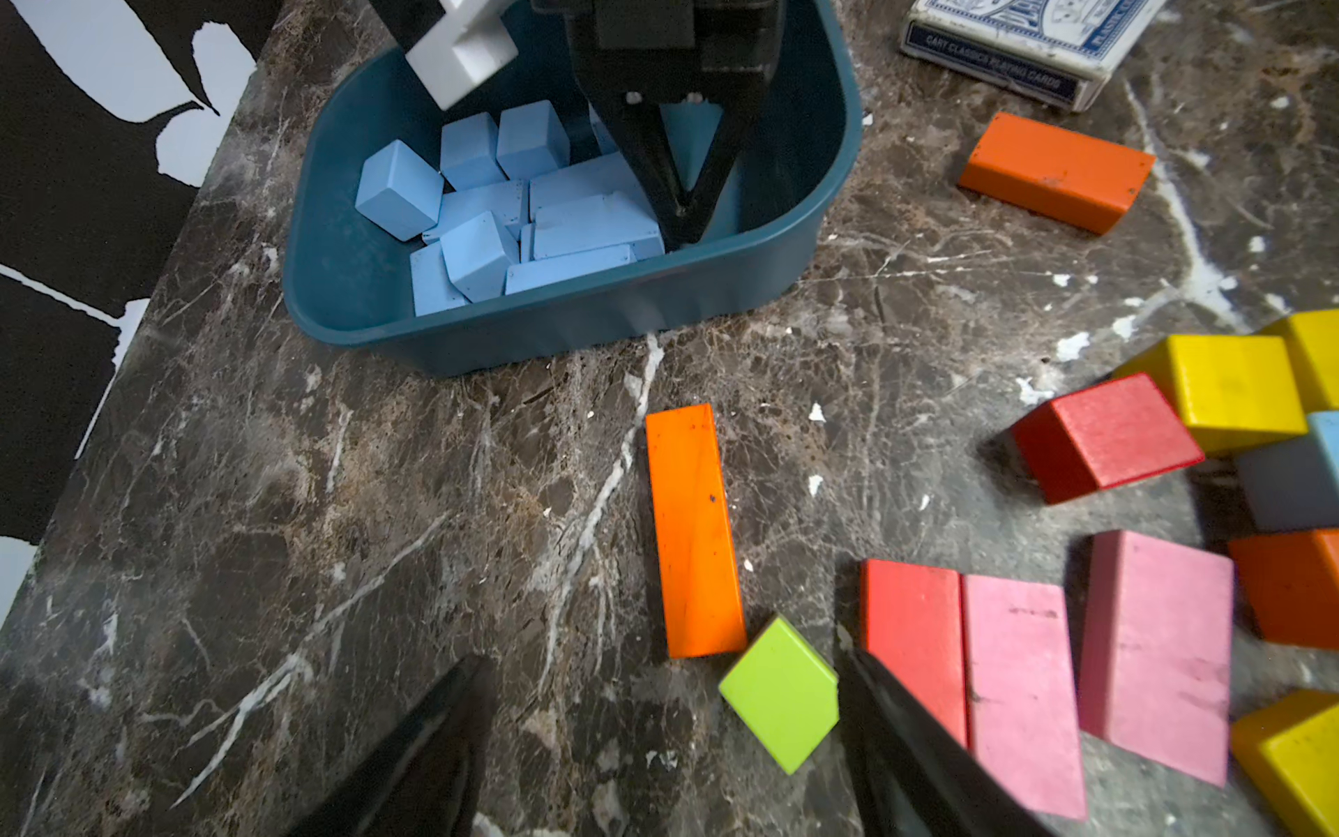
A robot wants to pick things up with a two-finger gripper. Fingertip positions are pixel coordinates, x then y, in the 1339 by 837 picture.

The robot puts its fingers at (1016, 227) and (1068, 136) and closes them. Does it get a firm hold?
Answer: Yes

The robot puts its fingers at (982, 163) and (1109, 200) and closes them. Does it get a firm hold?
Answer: No

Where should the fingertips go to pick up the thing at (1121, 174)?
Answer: [[938, 193], [1158, 181]]

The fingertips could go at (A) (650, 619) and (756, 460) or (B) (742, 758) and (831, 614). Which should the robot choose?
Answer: B

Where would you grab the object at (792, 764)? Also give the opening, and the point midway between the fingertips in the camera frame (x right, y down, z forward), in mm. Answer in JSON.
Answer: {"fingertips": [[732, 738], [831, 621]], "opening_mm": 52, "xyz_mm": [44, 91, 167]}

